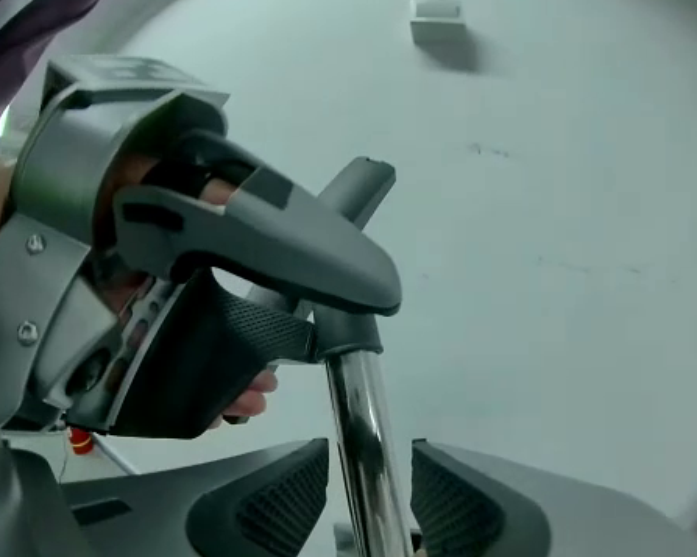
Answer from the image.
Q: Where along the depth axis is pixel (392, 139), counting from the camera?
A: roughly 12.9 inches
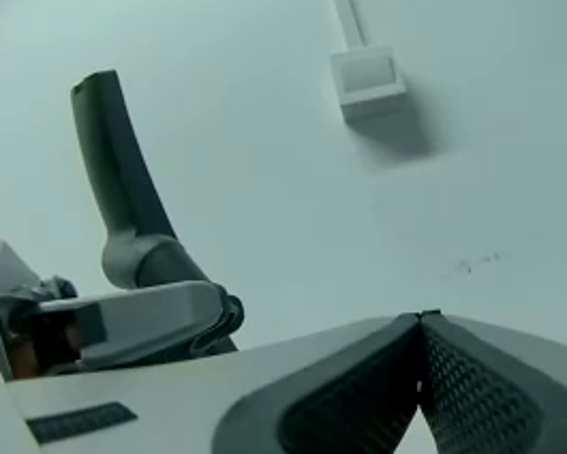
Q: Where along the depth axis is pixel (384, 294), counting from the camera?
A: roughly 14.5 inches
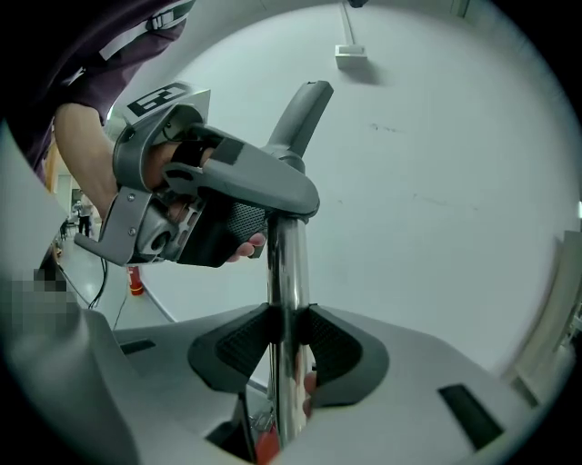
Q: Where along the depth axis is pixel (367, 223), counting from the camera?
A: roughly 10.4 inches
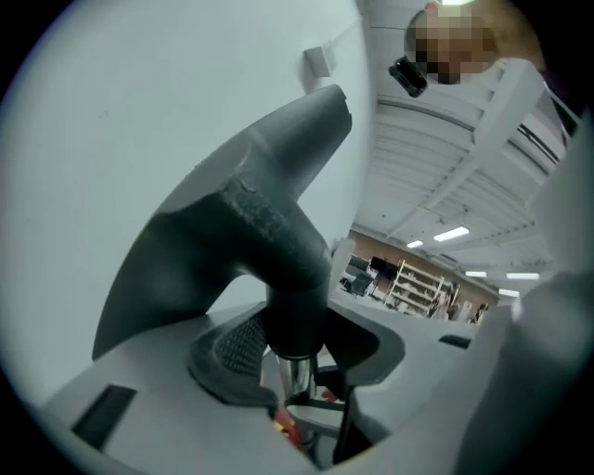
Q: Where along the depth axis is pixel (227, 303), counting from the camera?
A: roughly 11.1 inches
